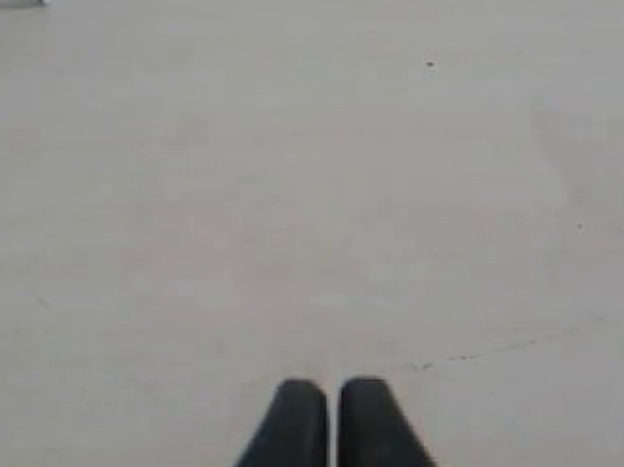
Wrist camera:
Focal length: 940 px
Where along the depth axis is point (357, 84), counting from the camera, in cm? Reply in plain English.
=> Point (357, 84) lies at roughly 50.3 centimeters from the camera.
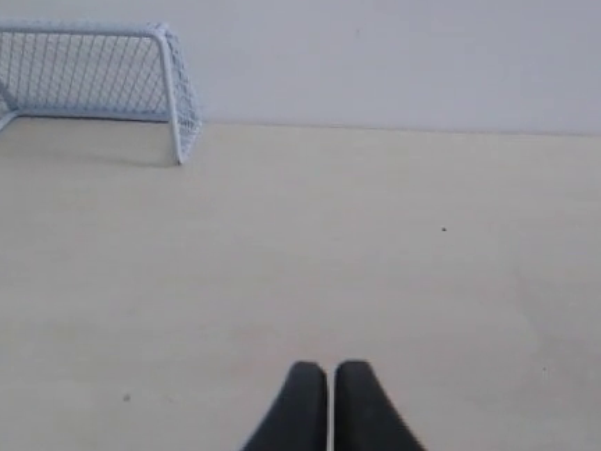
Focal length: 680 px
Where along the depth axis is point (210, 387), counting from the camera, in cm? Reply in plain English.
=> Point (210, 387) lies at roughly 41.2 centimeters from the camera.
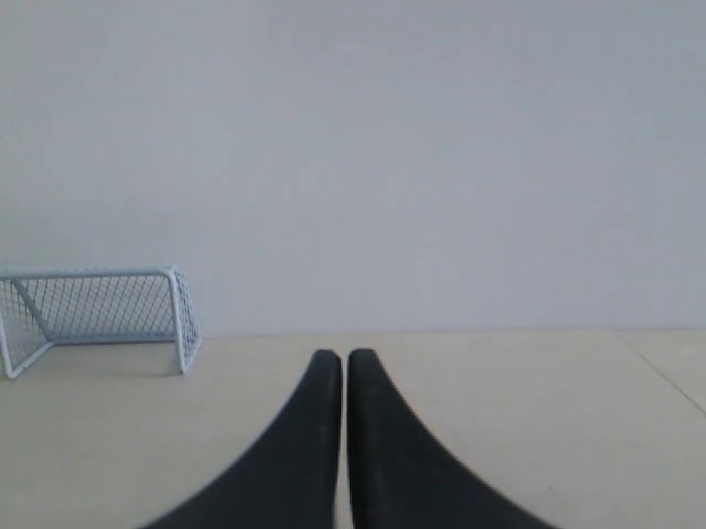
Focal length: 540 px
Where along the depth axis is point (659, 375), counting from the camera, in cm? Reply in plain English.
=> Point (659, 375) lies at roughly 60.1 centimeters from the camera.
